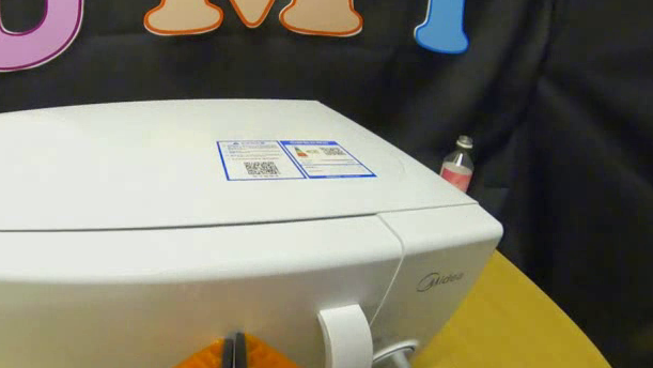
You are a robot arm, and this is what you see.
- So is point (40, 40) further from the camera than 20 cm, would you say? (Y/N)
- Y
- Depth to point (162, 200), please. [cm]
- about 13.0 cm
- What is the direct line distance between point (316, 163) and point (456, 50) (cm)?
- about 59.3 cm
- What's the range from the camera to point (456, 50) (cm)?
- about 62.2 cm
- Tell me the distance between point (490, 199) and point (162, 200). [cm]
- about 87.0 cm
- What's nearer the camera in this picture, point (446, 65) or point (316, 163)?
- point (316, 163)
